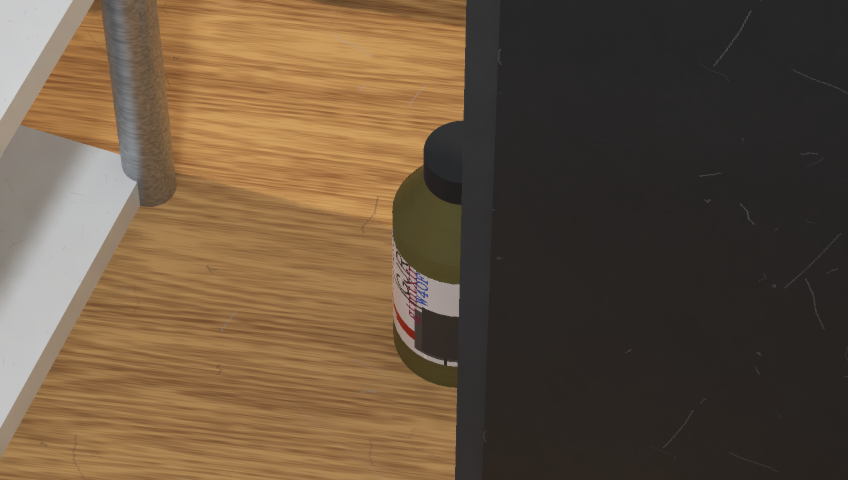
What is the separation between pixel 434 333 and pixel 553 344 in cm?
24.0

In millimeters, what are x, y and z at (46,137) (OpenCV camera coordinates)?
(-158, -43, 1164)

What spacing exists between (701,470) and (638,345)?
6.9 cm

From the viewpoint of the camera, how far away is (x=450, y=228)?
1.037m

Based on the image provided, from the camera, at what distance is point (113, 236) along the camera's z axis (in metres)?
1.140

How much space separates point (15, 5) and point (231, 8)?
22.3 cm

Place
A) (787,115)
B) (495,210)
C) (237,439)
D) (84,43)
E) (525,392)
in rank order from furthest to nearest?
(84,43) > (237,439) > (525,392) > (495,210) > (787,115)

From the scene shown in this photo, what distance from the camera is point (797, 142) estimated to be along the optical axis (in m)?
0.752

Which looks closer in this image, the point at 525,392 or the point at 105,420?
the point at 525,392

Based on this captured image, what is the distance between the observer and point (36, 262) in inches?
44.25

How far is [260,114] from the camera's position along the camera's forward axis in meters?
1.193

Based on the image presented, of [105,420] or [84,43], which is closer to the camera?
[105,420]

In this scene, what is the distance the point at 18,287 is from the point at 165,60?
145mm

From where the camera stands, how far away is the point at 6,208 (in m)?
1.141

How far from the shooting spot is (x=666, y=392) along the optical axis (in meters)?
0.854

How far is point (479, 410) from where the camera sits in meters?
0.878

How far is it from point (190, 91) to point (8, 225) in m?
0.111

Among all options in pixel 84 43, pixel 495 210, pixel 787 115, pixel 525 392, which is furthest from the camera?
pixel 84 43

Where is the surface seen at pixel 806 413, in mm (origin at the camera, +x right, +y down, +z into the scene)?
(118, 53, 852)

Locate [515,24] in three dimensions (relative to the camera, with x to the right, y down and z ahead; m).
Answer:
(0.024, -0.057, 0.731)

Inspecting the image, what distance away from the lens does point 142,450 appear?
1.088 m

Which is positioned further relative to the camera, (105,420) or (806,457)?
(105,420)

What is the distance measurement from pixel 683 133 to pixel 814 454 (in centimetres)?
15.8
